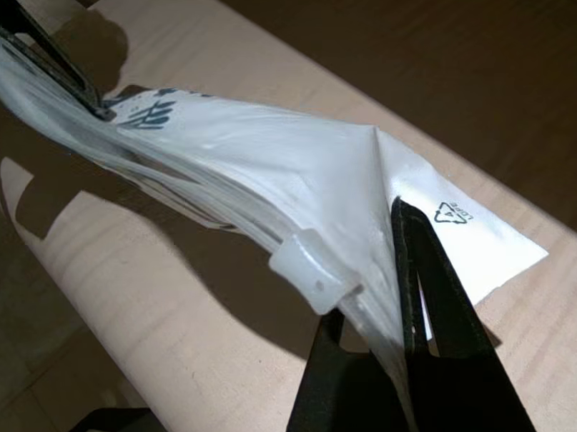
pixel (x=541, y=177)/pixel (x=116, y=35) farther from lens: Pixel (x=116, y=35)
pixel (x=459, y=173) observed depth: 249 mm
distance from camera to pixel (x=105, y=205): 290 mm
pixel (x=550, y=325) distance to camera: 201 mm
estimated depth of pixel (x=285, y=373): 218 mm
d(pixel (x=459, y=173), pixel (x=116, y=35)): 270 mm
